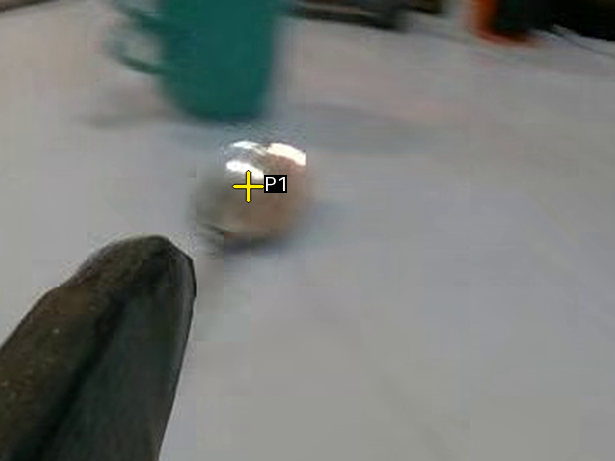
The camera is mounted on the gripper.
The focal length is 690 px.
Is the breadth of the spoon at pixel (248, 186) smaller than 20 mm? Nope
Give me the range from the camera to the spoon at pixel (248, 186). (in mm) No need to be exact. 272
